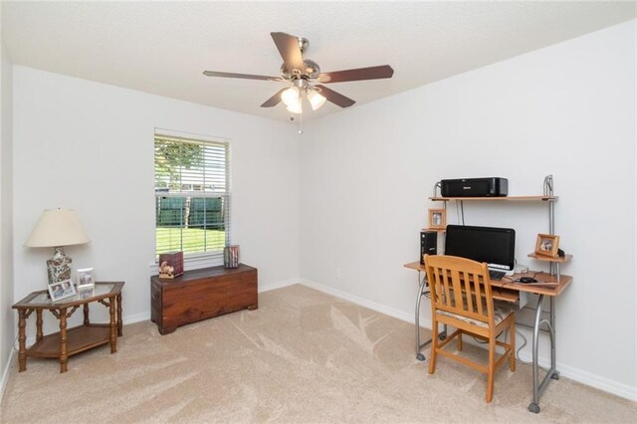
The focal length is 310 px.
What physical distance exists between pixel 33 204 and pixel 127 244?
0.84m

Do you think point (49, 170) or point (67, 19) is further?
point (49, 170)

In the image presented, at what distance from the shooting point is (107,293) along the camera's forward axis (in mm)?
2623

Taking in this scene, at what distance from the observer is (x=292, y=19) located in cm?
198

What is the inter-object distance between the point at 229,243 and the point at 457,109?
9.97 ft

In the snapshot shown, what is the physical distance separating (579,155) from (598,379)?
1.57 m

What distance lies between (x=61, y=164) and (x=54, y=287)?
1140 mm

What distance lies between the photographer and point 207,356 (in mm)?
2588

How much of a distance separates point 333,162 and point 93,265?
2.91m

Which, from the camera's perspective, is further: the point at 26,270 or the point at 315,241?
the point at 315,241

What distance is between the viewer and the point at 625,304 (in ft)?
6.83

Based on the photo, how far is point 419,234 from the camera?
3199mm

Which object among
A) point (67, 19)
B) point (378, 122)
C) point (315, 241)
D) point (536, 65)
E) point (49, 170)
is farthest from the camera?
point (315, 241)

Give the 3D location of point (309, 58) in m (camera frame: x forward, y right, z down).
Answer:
(2.51, -0.08, -1.23)

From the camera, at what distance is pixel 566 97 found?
2.28 m

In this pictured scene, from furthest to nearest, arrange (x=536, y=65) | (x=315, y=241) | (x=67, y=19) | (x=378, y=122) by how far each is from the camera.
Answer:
(x=315, y=241)
(x=378, y=122)
(x=536, y=65)
(x=67, y=19)

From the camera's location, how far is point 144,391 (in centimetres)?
212

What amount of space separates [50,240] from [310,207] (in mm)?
2916

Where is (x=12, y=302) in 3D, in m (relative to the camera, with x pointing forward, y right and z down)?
(2.66, -2.59, 0.76)

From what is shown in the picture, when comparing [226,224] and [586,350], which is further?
[226,224]

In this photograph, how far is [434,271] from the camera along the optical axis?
226 centimetres

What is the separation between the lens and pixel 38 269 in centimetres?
280

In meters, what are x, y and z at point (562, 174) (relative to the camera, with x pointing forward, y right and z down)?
(2.31, 1.80, -0.27)
